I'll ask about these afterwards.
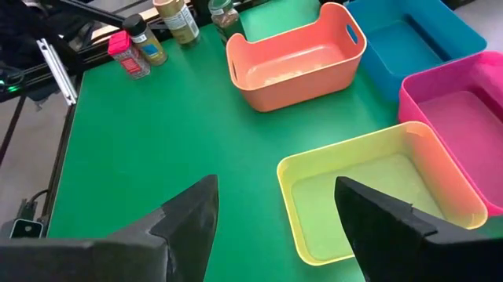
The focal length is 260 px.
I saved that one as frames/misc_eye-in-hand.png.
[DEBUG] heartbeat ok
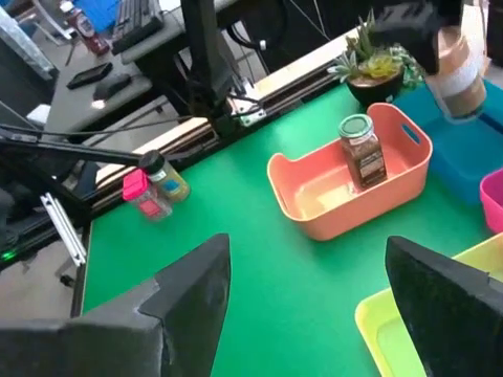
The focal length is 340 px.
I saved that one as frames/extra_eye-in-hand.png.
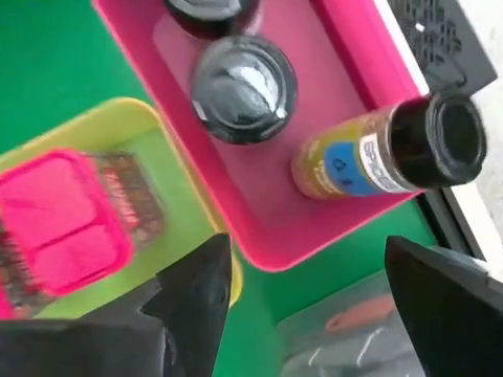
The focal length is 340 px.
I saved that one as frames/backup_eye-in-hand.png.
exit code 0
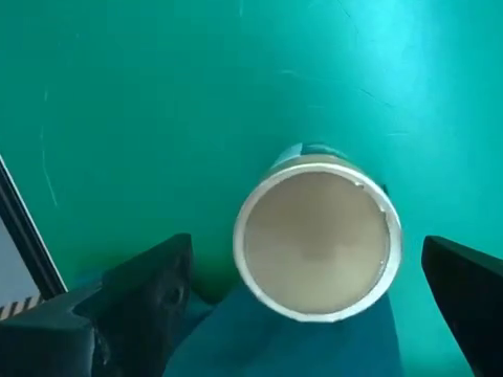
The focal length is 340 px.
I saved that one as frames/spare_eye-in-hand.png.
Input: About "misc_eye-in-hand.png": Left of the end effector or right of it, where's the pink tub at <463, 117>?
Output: Relative to the end effector, the pink tub at <463, 117> falls on the right.
